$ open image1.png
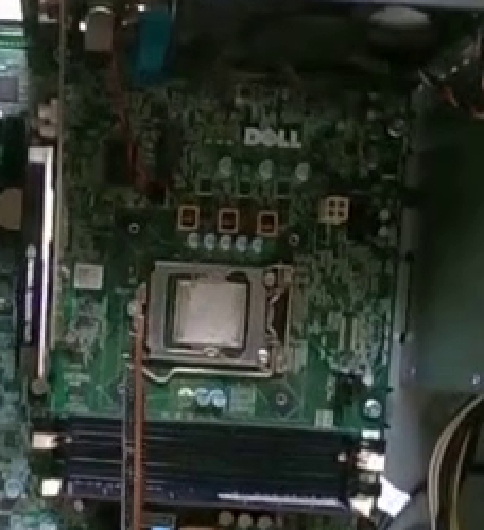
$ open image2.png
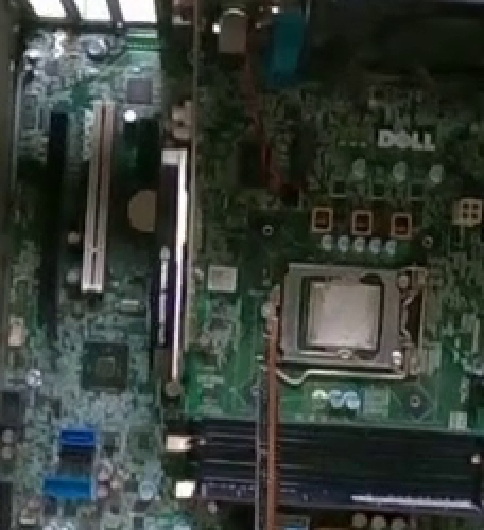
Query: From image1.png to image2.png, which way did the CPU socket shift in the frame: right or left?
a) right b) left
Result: a
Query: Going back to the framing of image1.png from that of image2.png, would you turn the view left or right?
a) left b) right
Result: b
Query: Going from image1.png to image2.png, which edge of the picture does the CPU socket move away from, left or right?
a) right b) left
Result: b
